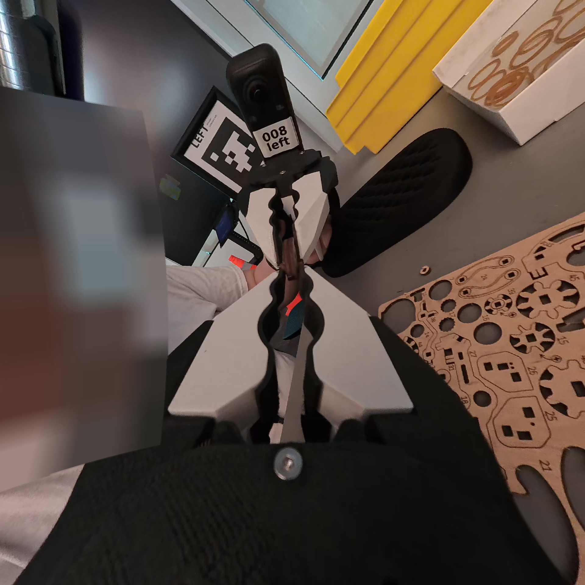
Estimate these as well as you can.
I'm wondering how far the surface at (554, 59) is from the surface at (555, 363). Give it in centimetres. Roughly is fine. Around 24 cm
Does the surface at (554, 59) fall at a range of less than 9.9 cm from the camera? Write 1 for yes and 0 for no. 0
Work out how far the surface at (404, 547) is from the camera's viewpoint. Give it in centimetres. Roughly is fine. Around 4 cm
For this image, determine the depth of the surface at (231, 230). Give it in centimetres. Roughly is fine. Around 169 cm
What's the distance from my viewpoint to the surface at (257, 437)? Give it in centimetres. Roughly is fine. Around 29 cm
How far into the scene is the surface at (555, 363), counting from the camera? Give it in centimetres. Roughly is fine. Around 11 cm
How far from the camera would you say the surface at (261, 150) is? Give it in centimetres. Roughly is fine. Around 25 cm
